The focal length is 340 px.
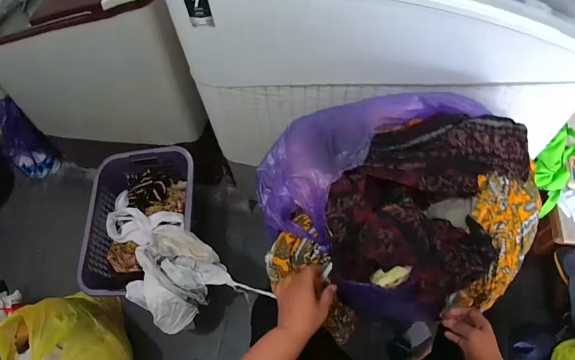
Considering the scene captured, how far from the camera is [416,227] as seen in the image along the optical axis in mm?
434

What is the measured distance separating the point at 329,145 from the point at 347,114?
0.229 feet

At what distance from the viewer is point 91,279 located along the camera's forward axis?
1.027m

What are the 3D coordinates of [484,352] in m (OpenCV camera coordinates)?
(0.294, 0.254, 0.396)

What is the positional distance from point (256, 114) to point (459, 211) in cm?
55.3

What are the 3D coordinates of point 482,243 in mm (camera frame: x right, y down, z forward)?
(270, 84, 408)

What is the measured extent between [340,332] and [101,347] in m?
0.722

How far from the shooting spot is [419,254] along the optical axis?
0.436 meters

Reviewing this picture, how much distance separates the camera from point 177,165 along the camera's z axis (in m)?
1.167

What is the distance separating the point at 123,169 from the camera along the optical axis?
124.8 centimetres

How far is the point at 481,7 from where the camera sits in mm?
470

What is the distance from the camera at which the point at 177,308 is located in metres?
0.915

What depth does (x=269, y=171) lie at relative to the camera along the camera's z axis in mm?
610

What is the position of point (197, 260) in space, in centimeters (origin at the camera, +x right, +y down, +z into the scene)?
(-25.9, 22.7, 93.1)

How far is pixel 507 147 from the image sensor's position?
45.7 cm

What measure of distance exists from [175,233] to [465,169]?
30.71 inches
